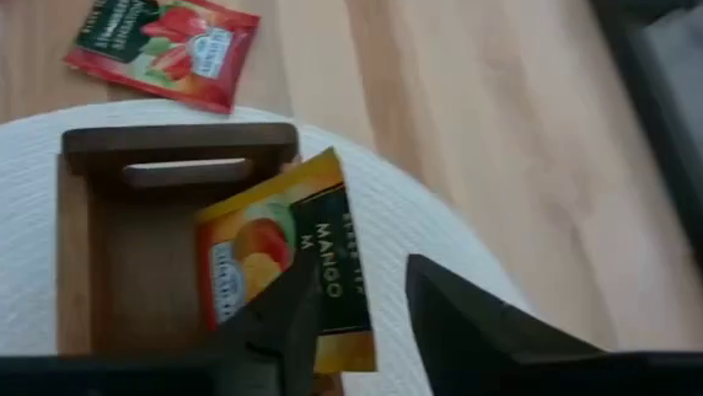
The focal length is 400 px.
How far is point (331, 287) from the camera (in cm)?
11.7
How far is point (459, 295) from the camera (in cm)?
7.9
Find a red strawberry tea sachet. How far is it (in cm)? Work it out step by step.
Location: (164, 42)
Opposite edges: (89, 17), (241, 67)
Apparent span = sqrt((241 - 89)**2 + (67 - 17)**2) = 160 px
Actual span ~ 7.4 cm
Depth = focal length * actual span / apparent span = 400 * 7.4 / 160 = 18.5 cm
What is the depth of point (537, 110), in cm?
26.2
